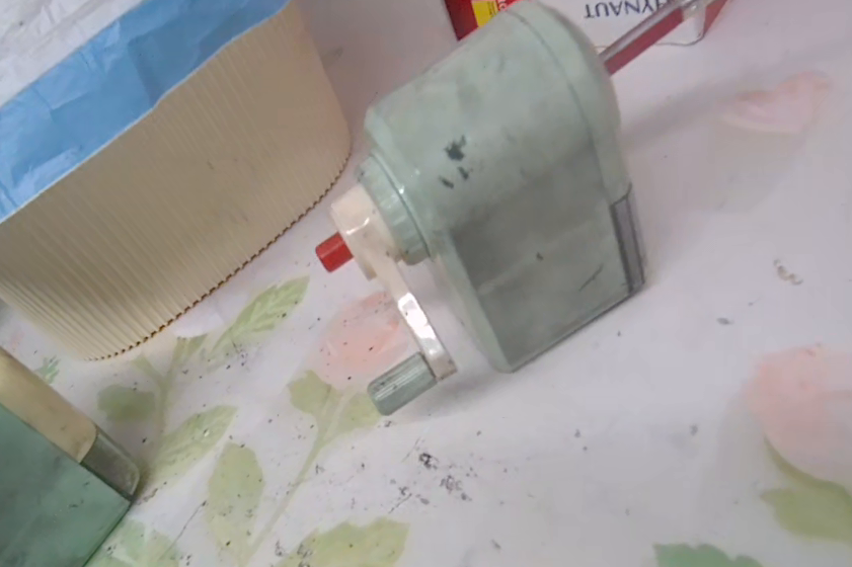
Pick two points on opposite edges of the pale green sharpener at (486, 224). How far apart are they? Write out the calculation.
Real size ≈ 9.0 cm
Edge pixels: (437, 64), (529, 361)
Apparent size = √((529 - 437)² + (361 - 64)²) = 311 px
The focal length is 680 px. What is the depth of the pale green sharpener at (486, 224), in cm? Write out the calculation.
Distance from the camera = focal length × real size / apparent size = 680 × 9.0 / 311 = 19.7 cm
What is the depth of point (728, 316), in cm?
20.7
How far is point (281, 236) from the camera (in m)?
0.34
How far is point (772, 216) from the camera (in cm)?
22.1
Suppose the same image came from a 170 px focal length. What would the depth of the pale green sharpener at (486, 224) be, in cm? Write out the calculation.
Distance from the camera = focal length × real size / apparent size = 170 × 9.0 / 311 = 4.9 cm
